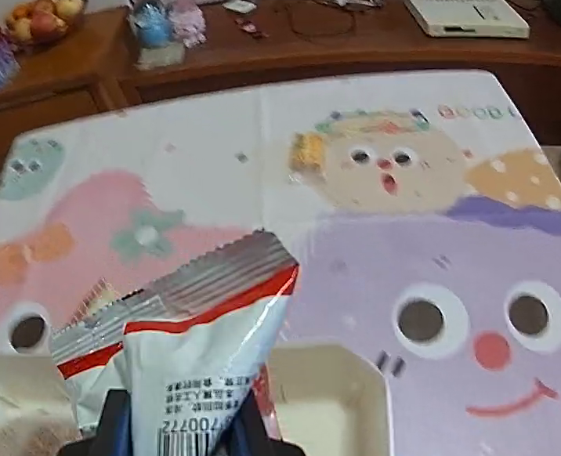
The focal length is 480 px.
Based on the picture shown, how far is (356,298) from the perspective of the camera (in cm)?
39.8

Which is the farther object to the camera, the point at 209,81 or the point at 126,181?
the point at 209,81

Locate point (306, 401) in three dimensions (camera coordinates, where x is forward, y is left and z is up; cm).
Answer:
(33.9, -2.3, -12.7)

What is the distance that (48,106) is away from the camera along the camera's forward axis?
1127 millimetres

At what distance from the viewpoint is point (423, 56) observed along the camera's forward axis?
118.0 centimetres

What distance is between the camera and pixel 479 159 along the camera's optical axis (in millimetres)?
486

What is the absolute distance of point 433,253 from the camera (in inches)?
16.46

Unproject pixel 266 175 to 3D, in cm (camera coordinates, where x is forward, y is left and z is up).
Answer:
(49.8, 1.4, 5.5)

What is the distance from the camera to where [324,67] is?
121.6 cm

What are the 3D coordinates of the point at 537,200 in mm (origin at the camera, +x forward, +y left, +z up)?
(445, -269, 34)

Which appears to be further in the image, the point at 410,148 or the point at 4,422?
the point at 410,148

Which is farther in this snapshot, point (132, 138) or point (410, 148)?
point (132, 138)

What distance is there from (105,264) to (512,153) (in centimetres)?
45.3

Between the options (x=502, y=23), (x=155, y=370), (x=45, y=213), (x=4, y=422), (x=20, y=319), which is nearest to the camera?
(x=155, y=370)

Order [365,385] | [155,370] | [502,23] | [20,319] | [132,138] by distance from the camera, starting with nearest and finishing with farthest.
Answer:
[155,370], [365,385], [20,319], [132,138], [502,23]

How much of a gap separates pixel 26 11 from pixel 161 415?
1.42 m

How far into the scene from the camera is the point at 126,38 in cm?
126.0

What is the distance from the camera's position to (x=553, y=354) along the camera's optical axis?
1.134ft

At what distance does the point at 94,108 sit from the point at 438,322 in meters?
1.05

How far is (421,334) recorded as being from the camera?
0.37m

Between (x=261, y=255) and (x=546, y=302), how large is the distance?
0.36m

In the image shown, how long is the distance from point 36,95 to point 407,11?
108.1 cm

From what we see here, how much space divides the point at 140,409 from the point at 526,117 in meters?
1.52
